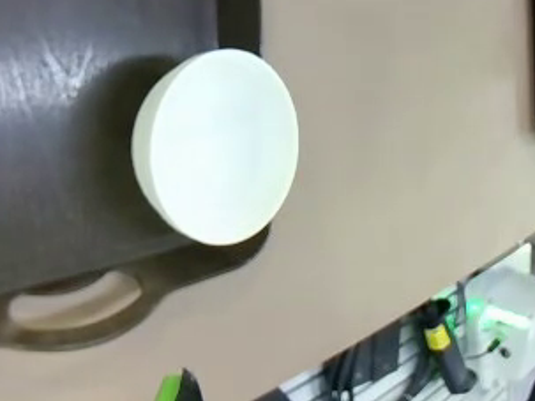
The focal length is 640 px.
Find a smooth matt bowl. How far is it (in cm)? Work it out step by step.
Location: (214, 147)
Edges: (215, 52), (215, 244)
Span in the image = 244 - 52 = 192 px
Actual span ≈ 10.9 cm
Distance from the camera = focal length * actual span / span in the image = 640 * 10.9 / 192 = 36.3 cm
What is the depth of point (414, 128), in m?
0.610
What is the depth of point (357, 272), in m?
0.551
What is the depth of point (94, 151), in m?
0.351
